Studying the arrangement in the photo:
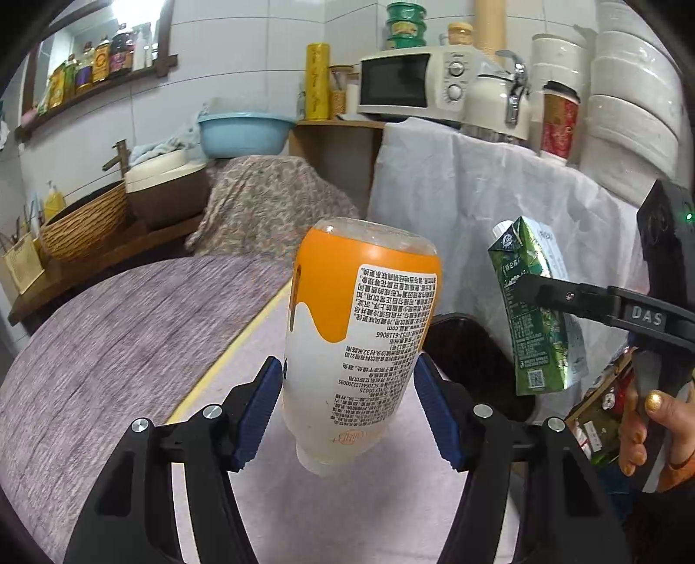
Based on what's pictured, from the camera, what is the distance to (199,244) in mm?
648

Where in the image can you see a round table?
(109, 330)

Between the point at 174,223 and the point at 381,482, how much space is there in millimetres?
714

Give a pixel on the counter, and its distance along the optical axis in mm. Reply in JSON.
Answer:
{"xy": [130, 330], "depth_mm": 279}

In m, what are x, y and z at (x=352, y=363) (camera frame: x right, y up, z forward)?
(0.001, -0.025, 0.091)

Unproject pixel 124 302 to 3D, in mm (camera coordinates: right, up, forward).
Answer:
(-365, -18, 322)

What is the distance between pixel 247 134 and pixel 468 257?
2.264 ft

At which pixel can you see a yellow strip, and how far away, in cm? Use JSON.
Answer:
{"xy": [234, 348], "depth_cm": 27.7}

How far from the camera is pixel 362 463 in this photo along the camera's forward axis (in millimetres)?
185

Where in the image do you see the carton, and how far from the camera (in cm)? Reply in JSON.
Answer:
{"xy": [535, 311], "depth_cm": 14.2}

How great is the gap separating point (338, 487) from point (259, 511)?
67 mm

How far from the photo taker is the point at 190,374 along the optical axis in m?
0.242

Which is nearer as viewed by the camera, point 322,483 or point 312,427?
point 312,427

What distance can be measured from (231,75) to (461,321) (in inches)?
47.85

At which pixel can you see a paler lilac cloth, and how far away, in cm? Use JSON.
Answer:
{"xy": [348, 512], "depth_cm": 15.0}

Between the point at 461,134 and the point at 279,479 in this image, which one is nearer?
the point at 279,479

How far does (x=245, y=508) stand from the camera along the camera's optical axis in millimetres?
144

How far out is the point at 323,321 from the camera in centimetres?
8.9

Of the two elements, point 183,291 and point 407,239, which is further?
point 183,291

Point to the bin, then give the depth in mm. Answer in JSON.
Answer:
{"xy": [478, 352], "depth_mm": 541}

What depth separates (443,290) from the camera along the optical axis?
64.5 cm

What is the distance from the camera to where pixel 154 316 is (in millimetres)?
305

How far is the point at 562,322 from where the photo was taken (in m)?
0.131
